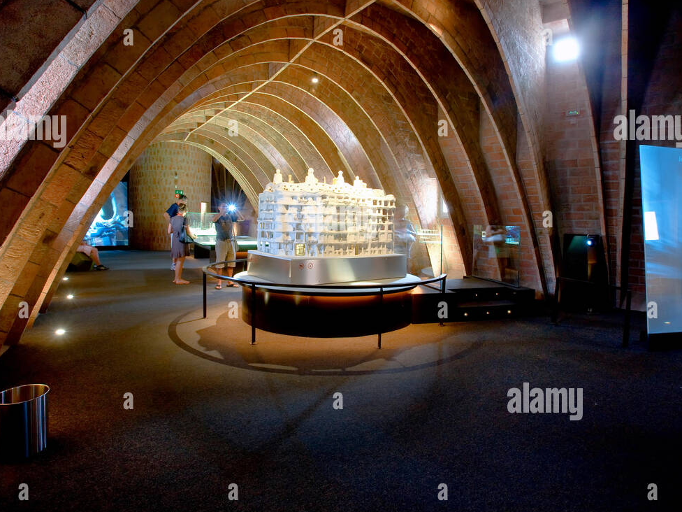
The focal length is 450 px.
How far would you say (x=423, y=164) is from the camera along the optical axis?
1437 cm

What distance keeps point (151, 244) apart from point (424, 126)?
61.5 ft

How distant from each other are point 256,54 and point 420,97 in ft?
15.1

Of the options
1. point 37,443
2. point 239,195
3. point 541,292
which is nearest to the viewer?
point 37,443

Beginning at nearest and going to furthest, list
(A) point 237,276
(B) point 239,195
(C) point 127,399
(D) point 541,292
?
(C) point 127,399 → (A) point 237,276 → (D) point 541,292 → (B) point 239,195

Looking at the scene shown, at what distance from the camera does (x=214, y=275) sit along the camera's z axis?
8.05 m

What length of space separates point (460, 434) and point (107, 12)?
525 centimetres

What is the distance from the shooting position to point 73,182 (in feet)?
20.0

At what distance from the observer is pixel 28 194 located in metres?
3.99

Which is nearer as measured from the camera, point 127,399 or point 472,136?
point 127,399

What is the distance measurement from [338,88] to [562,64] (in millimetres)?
6811

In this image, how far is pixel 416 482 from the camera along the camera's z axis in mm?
3502

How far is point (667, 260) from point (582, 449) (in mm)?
4479

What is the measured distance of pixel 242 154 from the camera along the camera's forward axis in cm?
2558

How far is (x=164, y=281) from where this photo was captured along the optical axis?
1369 cm

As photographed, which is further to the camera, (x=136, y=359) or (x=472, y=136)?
(x=472, y=136)

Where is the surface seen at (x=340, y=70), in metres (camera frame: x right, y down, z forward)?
(-0.01, -5.46, 13.24)

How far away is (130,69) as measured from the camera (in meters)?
5.45

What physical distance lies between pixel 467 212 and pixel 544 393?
8060 millimetres

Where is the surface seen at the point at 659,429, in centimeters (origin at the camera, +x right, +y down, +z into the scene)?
(318, 173, 451)

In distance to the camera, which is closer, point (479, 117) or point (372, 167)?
point (479, 117)

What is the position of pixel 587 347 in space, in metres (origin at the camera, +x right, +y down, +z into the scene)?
(4.03, 1.50, 7.39)

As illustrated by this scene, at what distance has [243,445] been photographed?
402 cm
